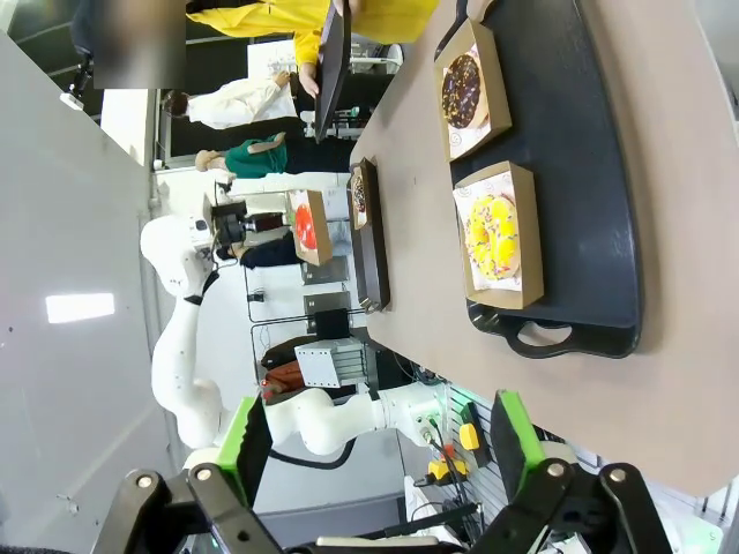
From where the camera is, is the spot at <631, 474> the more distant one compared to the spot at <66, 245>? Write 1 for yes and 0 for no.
0
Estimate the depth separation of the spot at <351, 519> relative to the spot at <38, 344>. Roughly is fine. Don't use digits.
two hundred sixty-two centimetres
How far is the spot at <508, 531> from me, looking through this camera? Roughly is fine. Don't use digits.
seven centimetres
